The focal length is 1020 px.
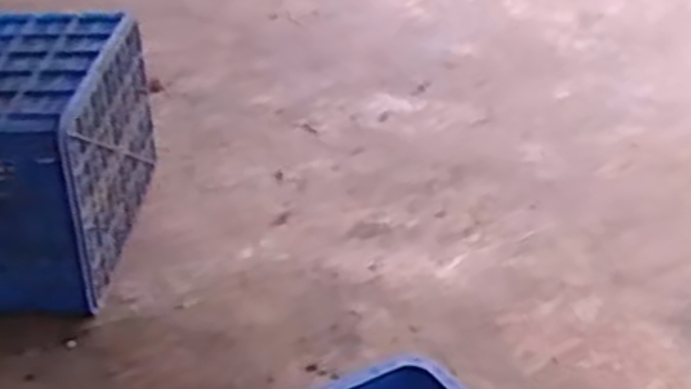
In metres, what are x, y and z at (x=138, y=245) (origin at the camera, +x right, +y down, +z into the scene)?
(-0.382, 0.094, 1.867)

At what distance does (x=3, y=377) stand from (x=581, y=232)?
3.277 feet

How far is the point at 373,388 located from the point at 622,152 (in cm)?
124.3

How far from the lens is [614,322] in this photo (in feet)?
5.313

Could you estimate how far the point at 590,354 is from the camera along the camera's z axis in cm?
154.3

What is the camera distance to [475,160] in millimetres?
2044

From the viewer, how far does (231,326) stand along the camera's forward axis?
63.93 inches

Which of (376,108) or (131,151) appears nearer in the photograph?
(131,151)

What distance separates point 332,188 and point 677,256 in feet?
2.174

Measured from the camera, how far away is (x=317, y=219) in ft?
6.285

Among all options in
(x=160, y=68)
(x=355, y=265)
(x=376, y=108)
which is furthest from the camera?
(x=160, y=68)

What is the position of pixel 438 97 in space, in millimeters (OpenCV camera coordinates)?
(211, -220, 2318)

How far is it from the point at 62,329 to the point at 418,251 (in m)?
0.616

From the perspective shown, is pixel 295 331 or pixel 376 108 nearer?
pixel 295 331

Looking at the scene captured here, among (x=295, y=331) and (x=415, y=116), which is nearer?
(x=295, y=331)

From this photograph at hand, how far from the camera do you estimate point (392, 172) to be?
2.023 m

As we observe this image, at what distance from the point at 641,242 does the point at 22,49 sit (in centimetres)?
113.7

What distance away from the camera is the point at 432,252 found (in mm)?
1775

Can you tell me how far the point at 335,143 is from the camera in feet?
7.073

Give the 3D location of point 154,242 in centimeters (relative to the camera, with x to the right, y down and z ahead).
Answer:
(-35.7, 8.9, 188.4)

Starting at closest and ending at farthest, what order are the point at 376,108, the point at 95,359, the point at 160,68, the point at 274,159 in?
the point at 95,359 → the point at 274,159 → the point at 376,108 → the point at 160,68

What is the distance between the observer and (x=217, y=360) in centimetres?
151.3

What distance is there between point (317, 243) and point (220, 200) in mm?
294
